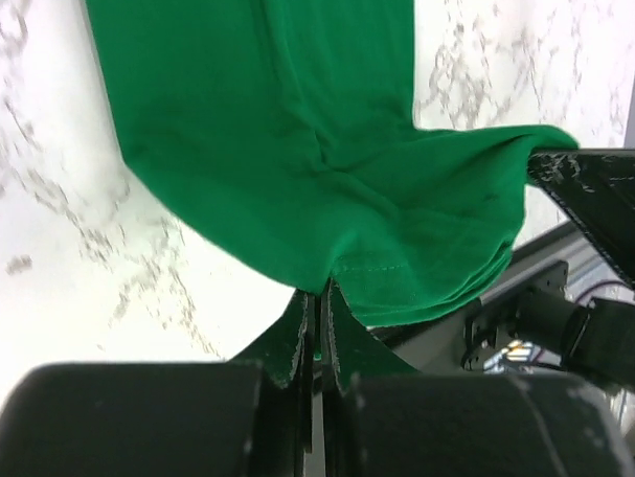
I need the depth offset of pixel (483, 341) relative to pixel (91, 37), please. The camera's distance to pixel (483, 341) is greater than its distance to pixel (91, 37) by 257 mm.
From the camera, how far is pixel (162, 150)? Pixel (162, 150) appears at a camera distance of 215 mm.
distance from camera to pixel (161, 22)? Measured from the camera, pixel (161, 22) is 204 mm away.
